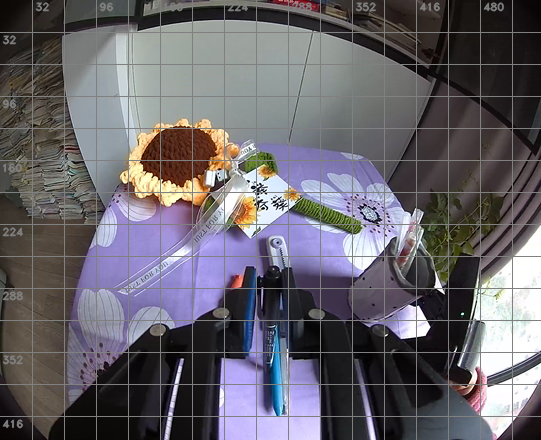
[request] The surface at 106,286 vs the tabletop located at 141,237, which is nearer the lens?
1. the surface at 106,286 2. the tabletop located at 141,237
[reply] 1
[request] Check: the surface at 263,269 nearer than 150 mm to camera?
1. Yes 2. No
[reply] 2
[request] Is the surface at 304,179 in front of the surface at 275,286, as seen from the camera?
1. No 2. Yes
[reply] 1
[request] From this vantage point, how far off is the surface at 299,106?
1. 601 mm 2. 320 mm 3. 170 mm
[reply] 1
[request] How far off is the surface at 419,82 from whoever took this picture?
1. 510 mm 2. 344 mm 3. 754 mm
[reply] 1
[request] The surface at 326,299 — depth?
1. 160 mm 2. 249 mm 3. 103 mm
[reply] 2
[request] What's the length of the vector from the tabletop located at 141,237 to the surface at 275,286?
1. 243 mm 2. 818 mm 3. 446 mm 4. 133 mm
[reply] 1
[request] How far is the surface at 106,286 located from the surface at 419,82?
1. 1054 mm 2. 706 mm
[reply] 1
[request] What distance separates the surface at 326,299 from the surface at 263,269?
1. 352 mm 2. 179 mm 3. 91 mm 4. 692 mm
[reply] 3
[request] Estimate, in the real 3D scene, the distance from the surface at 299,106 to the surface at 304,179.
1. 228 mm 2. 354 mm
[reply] 2
